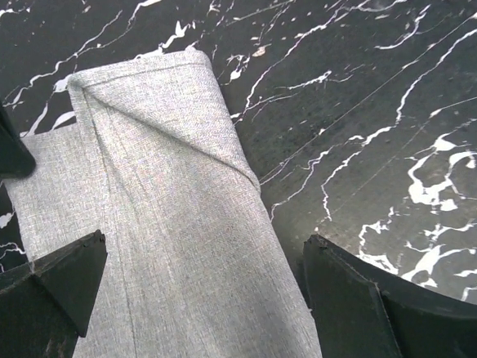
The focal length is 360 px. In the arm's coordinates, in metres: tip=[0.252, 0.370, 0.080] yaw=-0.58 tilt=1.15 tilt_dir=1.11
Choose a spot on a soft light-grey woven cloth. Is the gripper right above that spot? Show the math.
Soft light-grey woven cloth: pixel (201, 323)
Where the gripper would land: (230, 255)
Offset right in the picture ≈ -0.019 m
Offset up in the picture ≈ -0.038 m
Picture right, in the arm's axes = (cos(yaw), sin(yaw)) = (cos(-0.58), sin(-0.58)) = (0.836, -0.548)
Picture up, in the arm's axes = (-sin(yaw), cos(yaw)) = (0.548, 0.836)
Move = offset right * picture right + offset up * picture up = -0.019 * (0.836, -0.548) + (-0.038) * (0.548, 0.836) = (-0.037, -0.021) m
Goal = tip + move = (0.252, 0.370) + (-0.037, -0.021) = (0.215, 0.349) m
Distance to move = sqrt((-0.037)^2 + (-0.021)^2) = 0.043 m
Lined up (within 0.02 m)? 0.043 >= 0.02, so no
